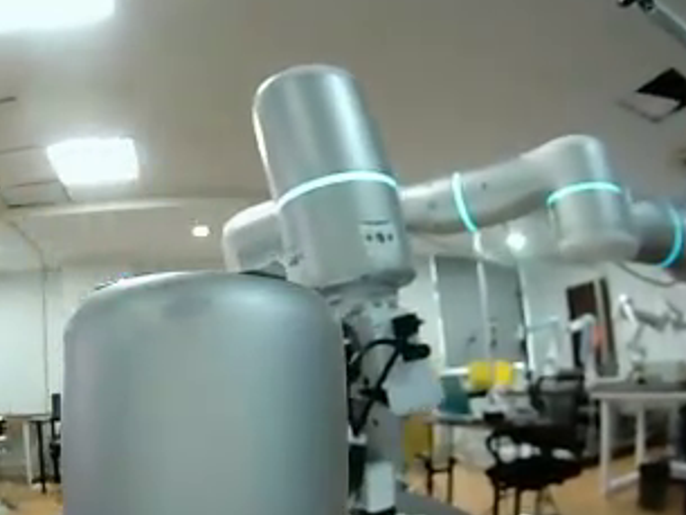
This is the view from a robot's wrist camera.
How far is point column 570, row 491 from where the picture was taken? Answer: 9.8 feet
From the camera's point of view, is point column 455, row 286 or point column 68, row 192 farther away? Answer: Point column 455, row 286
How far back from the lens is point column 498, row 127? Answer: 11.1 feet
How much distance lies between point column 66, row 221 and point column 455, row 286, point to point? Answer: 13.4 feet
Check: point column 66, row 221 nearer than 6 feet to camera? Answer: No
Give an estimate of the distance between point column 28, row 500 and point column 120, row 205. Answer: 9.2 feet
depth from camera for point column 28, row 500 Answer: 10.1 feet
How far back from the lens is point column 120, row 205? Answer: 12.3 feet
